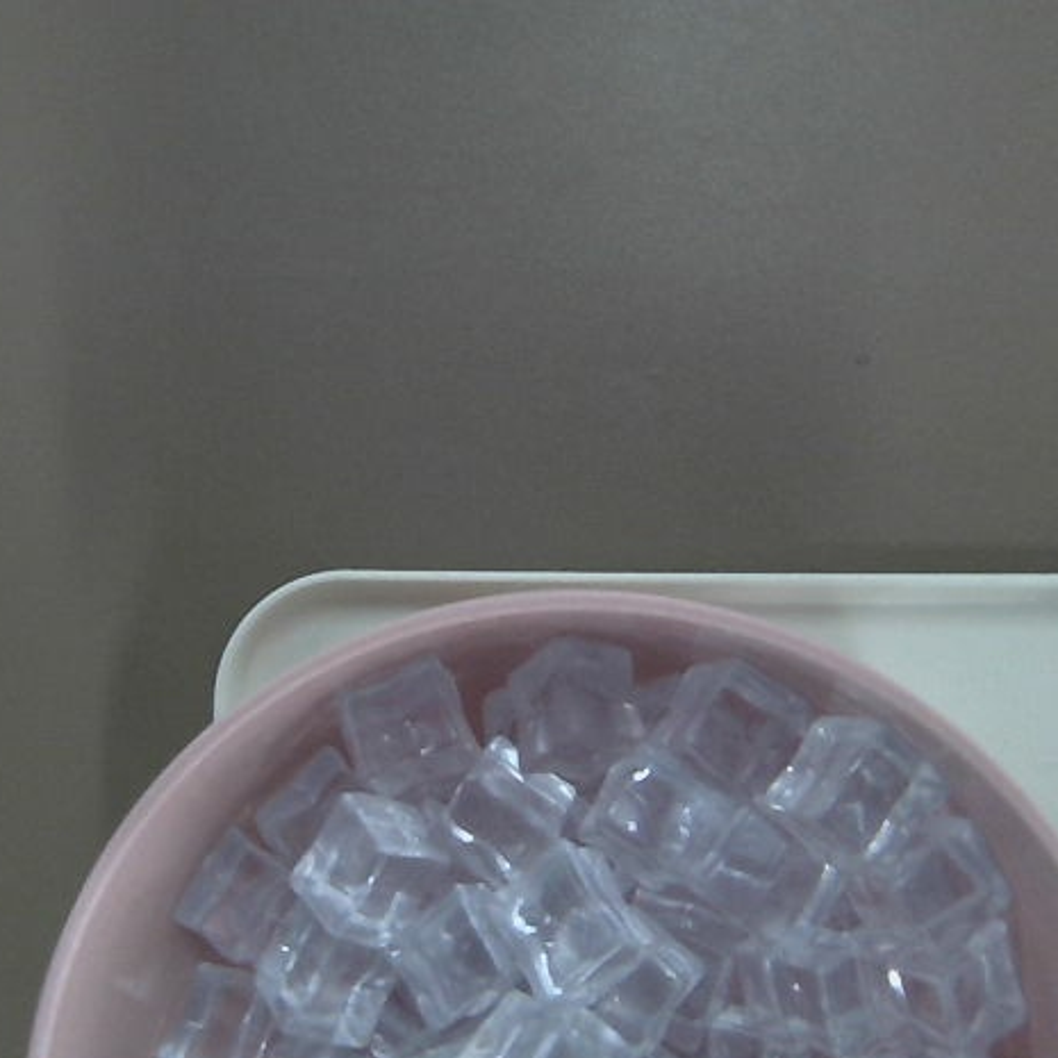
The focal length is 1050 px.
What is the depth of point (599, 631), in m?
0.221
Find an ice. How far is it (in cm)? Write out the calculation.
Location: (240, 897)
Endpoints: (208, 938), (270, 854)
Size in the image = sqrt((270 - 208)**2 + (938 - 854)**2) = 104 px
Actual size ~ 2.3 cm
Depth = focal length * actual size / size in the image = 1050 * 2.3 / 104 = 23.2 cm
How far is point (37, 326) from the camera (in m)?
0.300
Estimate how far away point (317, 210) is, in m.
0.295
